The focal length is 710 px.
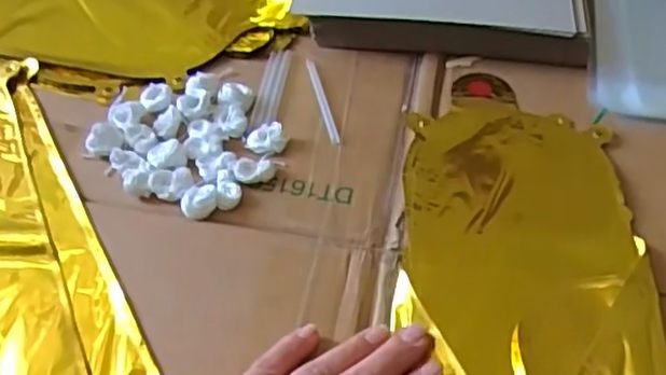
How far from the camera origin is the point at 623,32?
1.686 feet

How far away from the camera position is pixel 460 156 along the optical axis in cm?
44.9

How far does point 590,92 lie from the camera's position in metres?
0.480

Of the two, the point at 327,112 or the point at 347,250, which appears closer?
the point at 347,250

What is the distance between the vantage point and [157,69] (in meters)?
0.508

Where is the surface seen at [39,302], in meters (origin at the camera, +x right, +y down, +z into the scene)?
(-0.157, 0.061, 0.381)

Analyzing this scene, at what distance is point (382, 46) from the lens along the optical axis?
52.3 cm

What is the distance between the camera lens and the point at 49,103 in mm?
490

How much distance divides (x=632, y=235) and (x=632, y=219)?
0.016 meters

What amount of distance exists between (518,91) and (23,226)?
0.326 metres

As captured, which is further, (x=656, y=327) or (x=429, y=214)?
(x=429, y=214)

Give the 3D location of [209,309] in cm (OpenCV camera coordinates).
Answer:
(-6.6, 6.5, 38.1)

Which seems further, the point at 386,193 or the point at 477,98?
the point at 477,98

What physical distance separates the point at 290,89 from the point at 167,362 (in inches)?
8.33

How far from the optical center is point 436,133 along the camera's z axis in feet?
1.508

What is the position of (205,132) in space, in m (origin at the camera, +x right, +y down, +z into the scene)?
(-0.082, -0.036, 0.459)

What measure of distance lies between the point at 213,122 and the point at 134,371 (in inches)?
6.83

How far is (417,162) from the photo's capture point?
444mm

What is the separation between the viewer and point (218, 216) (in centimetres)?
42.2

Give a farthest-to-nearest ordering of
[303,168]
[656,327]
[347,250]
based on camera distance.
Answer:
[303,168] → [347,250] → [656,327]

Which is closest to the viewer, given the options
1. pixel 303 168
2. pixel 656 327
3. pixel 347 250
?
pixel 656 327

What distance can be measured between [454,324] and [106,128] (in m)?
0.250

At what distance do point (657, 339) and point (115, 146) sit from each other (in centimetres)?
33.0
